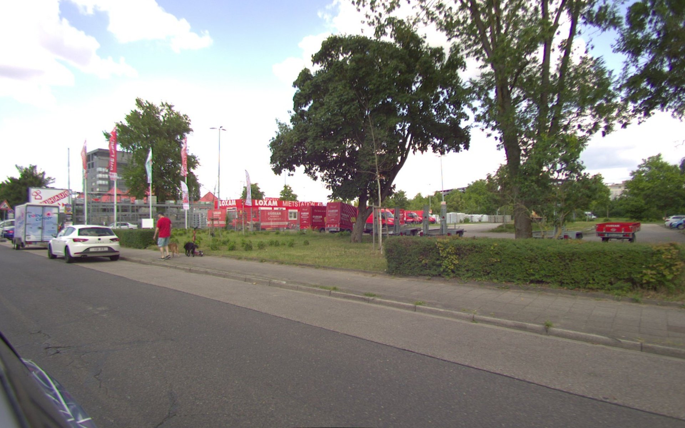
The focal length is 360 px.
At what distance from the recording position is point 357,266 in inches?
423

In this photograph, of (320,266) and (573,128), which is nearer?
(320,266)

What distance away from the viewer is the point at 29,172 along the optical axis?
55096 millimetres

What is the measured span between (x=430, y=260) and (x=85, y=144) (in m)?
52.0

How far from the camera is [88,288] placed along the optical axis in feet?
27.3

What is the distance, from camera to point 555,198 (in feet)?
34.9

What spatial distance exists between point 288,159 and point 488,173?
20.0 m

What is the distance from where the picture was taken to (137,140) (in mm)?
59291

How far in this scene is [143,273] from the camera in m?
11.2

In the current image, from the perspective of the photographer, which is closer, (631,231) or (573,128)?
(573,128)

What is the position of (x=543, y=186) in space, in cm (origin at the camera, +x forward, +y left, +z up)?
(1087, -630, 79)

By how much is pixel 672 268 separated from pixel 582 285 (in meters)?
1.31

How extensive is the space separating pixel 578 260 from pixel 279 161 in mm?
14369

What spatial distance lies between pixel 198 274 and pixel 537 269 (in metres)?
9.17

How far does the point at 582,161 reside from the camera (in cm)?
1014

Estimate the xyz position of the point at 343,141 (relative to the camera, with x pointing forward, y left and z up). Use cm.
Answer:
(1756, -29, 342)

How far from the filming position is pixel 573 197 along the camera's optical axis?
1018 centimetres

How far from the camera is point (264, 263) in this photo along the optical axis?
12342 millimetres

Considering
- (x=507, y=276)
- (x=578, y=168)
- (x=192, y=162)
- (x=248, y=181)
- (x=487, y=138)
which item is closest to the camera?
(x=507, y=276)

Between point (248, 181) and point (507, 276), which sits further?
point (248, 181)

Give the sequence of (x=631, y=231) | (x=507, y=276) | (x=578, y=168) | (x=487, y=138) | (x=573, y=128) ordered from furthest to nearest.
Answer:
1. (x=487, y=138)
2. (x=631, y=231)
3. (x=573, y=128)
4. (x=578, y=168)
5. (x=507, y=276)

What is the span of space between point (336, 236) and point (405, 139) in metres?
7.94

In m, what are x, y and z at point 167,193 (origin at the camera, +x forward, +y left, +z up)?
(60.69, 28.84, 3.19)
